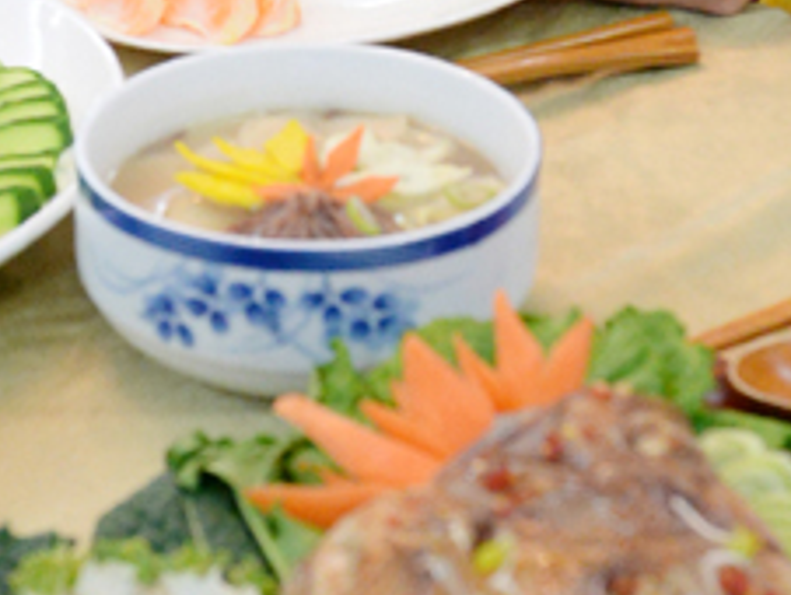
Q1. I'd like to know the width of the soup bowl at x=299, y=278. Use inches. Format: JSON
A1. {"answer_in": 5}

